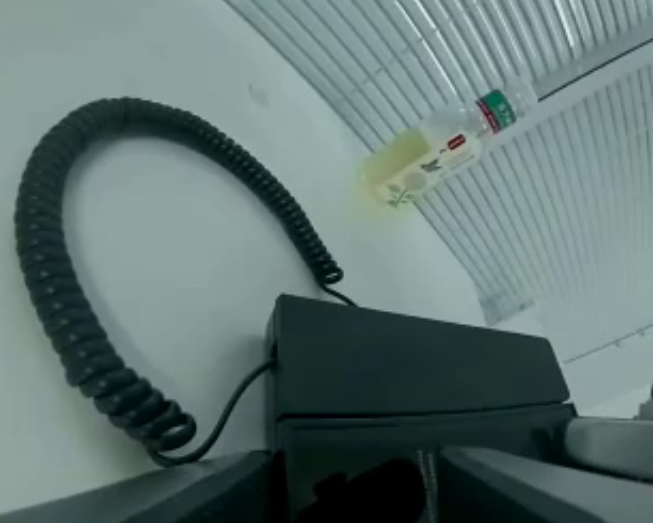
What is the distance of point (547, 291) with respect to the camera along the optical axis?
75.5 centimetres

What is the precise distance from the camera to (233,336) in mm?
126

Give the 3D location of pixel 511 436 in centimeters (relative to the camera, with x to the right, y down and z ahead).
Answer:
(7.5, 7.0, 10.7)

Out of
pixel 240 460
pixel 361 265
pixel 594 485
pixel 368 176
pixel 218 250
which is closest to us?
pixel 594 485

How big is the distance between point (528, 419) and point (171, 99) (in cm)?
24.8

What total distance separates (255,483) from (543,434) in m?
0.130

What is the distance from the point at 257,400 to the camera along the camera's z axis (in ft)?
0.386

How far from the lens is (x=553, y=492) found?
0.044 meters

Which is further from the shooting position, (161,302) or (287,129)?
(287,129)

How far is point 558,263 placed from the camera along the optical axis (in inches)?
26.88

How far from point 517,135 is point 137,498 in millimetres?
558

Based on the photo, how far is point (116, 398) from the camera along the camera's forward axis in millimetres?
70

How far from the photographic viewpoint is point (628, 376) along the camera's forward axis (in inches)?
40.43

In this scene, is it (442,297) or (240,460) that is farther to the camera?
(442,297)

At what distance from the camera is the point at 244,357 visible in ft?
0.409

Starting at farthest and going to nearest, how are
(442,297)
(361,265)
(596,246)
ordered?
(596,246)
(442,297)
(361,265)

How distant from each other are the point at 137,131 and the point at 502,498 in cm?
18.6

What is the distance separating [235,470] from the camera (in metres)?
0.067

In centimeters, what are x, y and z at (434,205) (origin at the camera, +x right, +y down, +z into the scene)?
(19.9, -10.6, 58.0)

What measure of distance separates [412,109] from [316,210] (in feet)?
1.039

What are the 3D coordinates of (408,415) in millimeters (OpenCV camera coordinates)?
(28, 53, 101)

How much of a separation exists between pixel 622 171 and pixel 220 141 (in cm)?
72.6

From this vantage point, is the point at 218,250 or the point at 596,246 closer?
the point at 218,250
